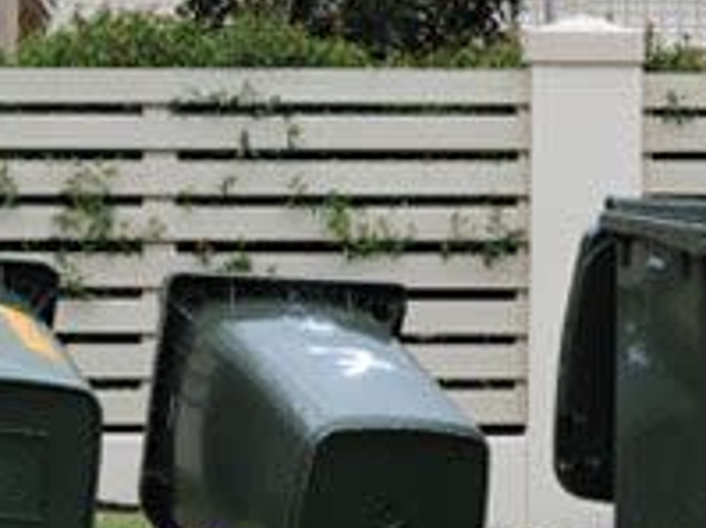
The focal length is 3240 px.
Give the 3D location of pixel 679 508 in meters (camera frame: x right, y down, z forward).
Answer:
(0.84, 0.63, 8.31)

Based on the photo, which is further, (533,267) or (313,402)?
(533,267)

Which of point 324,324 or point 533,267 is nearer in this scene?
point 324,324

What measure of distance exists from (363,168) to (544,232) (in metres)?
0.70

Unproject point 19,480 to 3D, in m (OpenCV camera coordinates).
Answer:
(-0.92, 0.60, 8.95)

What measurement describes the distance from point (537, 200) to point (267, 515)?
10.2 feet

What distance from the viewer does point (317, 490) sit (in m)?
8.75

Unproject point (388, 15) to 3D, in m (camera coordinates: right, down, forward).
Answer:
(0.17, -1.17, 15.21)

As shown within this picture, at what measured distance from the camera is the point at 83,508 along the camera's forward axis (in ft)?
29.7

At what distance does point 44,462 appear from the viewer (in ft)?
29.4

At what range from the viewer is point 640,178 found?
11791mm

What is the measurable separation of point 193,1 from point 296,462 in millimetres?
7024

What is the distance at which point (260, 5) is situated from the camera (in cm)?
1519

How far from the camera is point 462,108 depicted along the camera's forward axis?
38.8 ft

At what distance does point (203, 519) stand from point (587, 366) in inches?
50.0

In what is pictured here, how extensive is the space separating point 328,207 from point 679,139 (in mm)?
1309

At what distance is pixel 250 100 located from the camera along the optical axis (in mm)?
11763

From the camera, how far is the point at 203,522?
9.52m

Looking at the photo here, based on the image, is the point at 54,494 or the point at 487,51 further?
the point at 487,51

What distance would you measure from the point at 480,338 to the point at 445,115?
0.83 meters

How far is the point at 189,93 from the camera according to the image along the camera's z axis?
38.6ft
